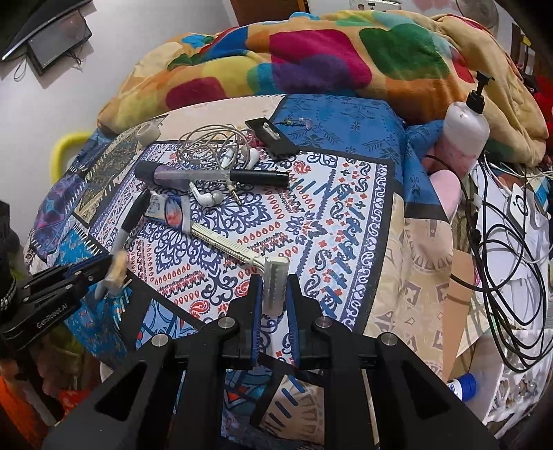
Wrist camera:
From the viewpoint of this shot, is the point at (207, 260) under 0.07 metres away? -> no
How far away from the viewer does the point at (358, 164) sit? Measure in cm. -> 16.3
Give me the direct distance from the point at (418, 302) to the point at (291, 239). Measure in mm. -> 134
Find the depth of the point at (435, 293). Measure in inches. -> 5.9
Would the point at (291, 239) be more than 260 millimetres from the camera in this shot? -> no
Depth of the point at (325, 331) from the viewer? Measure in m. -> 0.069
